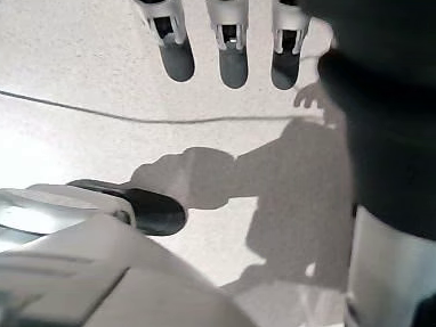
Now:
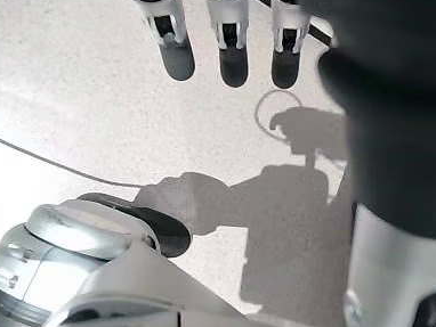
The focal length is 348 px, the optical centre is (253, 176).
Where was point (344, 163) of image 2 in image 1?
hidden
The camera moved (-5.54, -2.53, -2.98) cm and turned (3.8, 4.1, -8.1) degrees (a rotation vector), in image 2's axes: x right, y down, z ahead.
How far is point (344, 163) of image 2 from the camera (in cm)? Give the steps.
In image 1: hidden, so can't triangulate
Depth ≈ 74.4 cm
